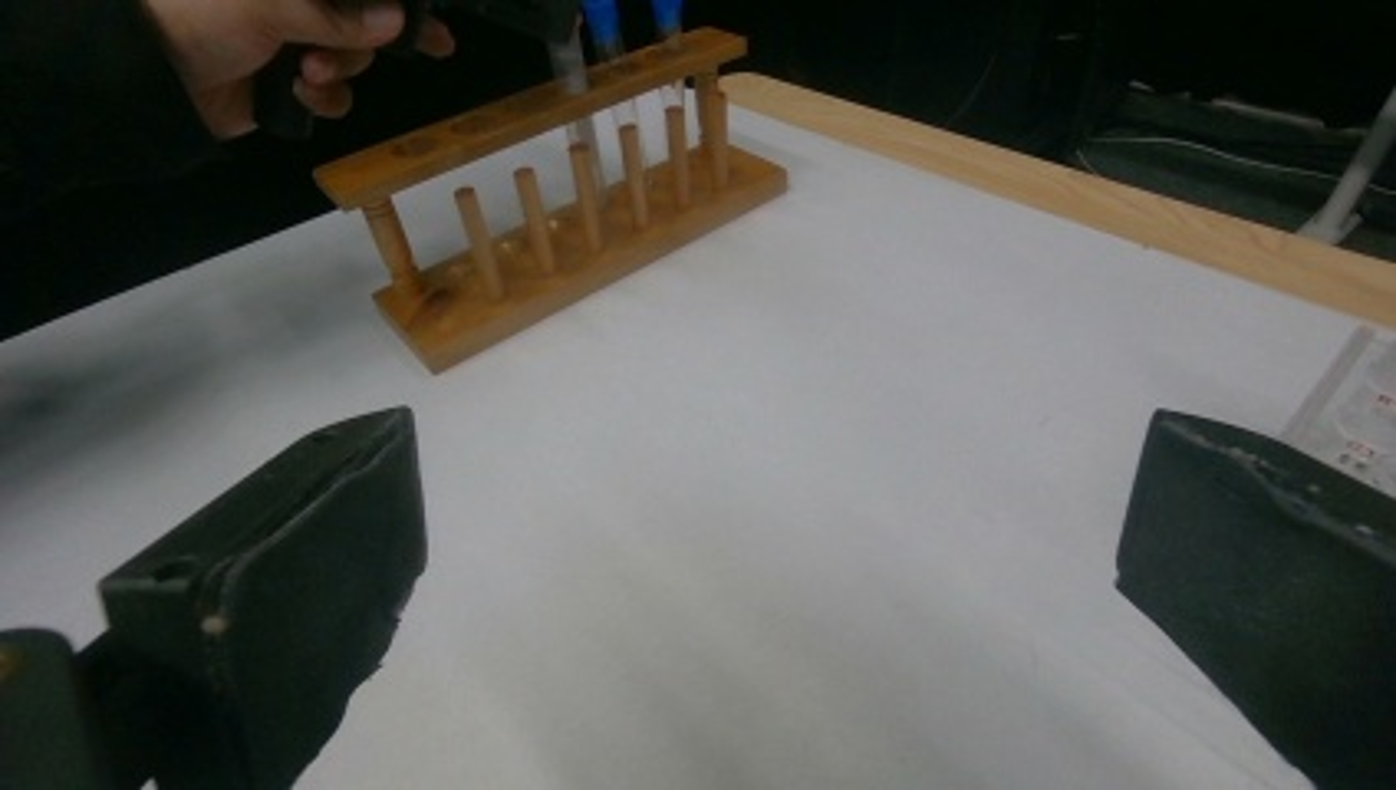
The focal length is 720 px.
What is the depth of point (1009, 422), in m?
0.292
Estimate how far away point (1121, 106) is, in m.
1.813
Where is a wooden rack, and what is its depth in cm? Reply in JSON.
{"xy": [459, 304], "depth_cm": 35.8}
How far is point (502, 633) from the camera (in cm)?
24.1
